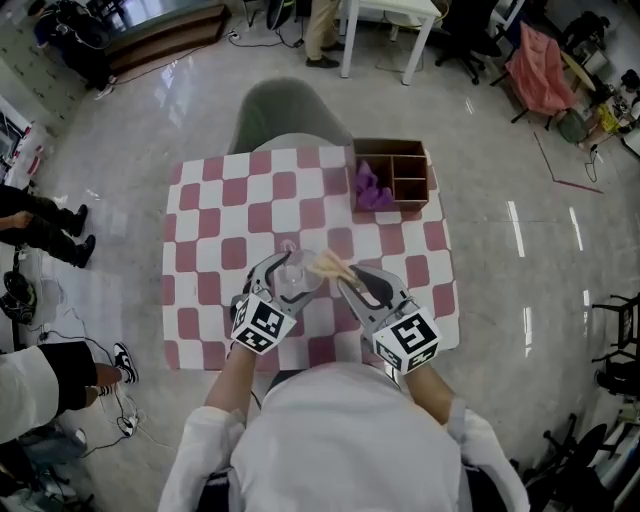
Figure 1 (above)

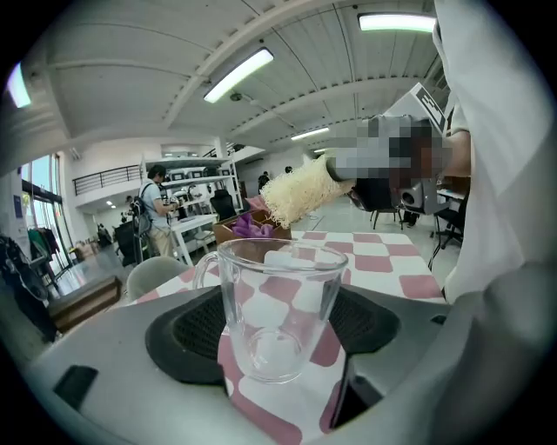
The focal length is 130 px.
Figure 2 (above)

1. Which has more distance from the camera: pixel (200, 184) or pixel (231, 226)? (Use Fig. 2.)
pixel (200, 184)
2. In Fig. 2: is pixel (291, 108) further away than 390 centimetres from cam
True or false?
false
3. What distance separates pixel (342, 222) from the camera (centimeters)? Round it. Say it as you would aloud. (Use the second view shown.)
two hundred eighty-seven centimetres
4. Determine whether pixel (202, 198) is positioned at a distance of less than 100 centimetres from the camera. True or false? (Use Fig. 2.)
false
